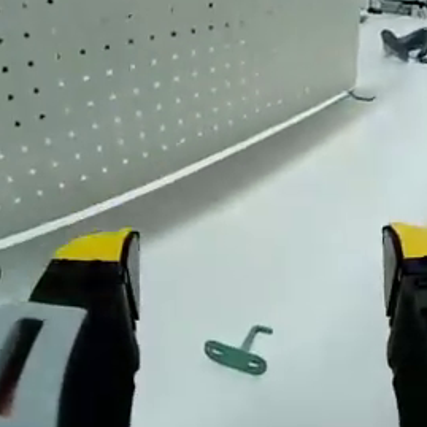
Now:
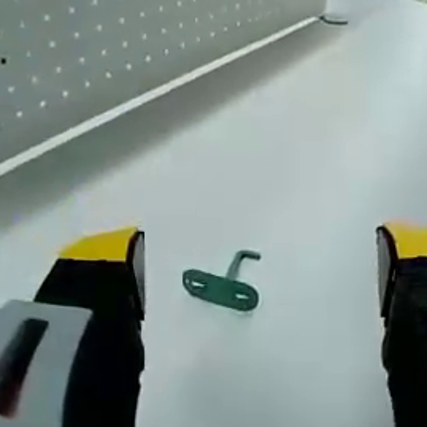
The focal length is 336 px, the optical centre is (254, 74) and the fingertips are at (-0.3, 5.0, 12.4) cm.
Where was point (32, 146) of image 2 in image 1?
[70, 214]
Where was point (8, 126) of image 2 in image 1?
[50, 195]
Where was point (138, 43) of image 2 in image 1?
[174, 127]
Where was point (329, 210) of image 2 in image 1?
[339, 292]
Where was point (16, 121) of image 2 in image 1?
[58, 191]
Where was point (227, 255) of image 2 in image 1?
[243, 329]
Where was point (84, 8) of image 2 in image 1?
[125, 96]
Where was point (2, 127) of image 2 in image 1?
[44, 195]
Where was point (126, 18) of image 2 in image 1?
[163, 104]
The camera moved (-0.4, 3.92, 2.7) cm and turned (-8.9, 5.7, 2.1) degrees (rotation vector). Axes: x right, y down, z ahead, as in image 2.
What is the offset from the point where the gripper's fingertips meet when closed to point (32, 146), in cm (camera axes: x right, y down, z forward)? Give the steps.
Match in image 1: (70, 214)
Lens distortion: too large to triangulate
Depth by eye ≈ 26.9 cm
Right of the camera ≈ -21.6 cm
Down from the camera ≈ 7.0 cm
From the fingertips = (right, down, depth) - fingertips = (-21.6, 7.0, 26.9) - (-0.3, 5.0, 12.4) = (-21.3, 2.0, 14.5) cm
Would the fingertips close on that exact spot? no
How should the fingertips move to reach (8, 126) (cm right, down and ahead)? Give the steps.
Match in image 1: (50, 195)
Lens distortion: too large to triangulate
Depth by eye ≈ 24.6 cm
Right of the camera ≈ -22.6 cm
Down from the camera ≈ 4.8 cm
From the fingertips = (right, down, depth) - fingertips = (-22.6, 4.8, 24.6) - (-0.3, 5.0, 12.4) = (-22.3, -0.2, 12.2) cm
Would the fingertips close on that exact spot? no
